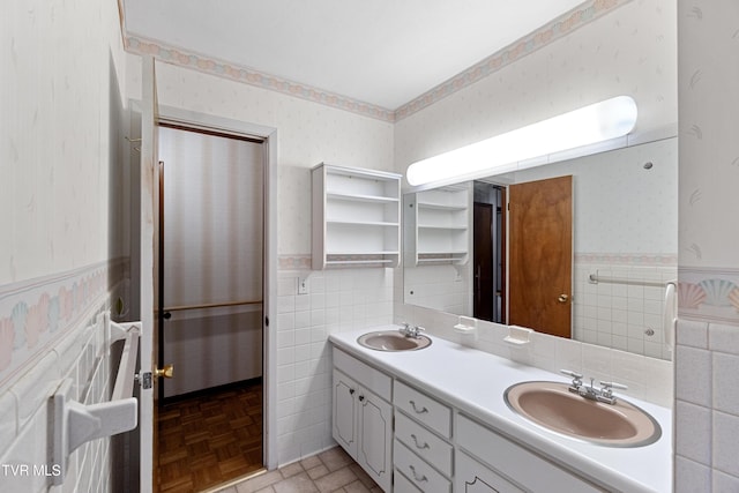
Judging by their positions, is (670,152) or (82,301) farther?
(670,152)

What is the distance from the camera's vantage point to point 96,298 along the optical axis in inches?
32.0

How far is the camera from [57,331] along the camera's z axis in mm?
438

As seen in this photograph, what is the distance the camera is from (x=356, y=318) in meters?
2.36

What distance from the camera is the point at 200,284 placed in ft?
9.50

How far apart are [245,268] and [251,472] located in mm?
1676

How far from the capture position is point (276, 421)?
207 cm

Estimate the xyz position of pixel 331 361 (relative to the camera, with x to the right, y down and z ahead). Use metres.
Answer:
(-0.26, 0.80, 2.27)

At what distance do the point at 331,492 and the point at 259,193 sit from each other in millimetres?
2440

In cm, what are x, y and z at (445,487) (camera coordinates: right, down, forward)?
(32, 101, 137)

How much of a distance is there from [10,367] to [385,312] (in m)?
2.28

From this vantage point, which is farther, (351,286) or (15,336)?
(351,286)

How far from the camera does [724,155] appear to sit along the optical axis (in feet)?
2.34

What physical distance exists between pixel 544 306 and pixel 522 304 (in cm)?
11

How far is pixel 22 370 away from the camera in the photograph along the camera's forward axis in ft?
1.06

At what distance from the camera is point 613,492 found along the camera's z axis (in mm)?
896

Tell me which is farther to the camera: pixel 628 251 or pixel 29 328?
pixel 628 251

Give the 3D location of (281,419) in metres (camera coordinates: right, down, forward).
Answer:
(-0.56, 1.10, 2.09)

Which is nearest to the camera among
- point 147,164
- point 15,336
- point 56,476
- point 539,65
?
point 15,336

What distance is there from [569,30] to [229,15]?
5.18ft

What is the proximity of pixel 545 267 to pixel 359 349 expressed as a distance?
1.09 meters

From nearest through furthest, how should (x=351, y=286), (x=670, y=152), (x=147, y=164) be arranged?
1. (x=147, y=164)
2. (x=670, y=152)
3. (x=351, y=286)

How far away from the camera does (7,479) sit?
0.29 meters
